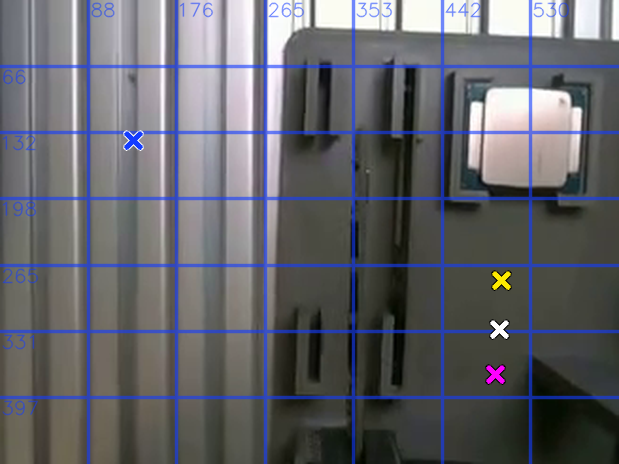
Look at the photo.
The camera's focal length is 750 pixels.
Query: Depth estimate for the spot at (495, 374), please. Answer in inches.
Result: about 13.3 inches
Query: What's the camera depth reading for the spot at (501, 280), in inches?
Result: about 13.3 inches
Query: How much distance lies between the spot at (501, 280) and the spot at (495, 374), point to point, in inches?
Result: about 1.7 inches
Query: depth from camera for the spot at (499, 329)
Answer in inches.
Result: about 13.3 inches
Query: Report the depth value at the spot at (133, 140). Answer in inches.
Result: about 13.4 inches
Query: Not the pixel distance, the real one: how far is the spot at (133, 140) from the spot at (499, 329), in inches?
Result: about 7.4 inches
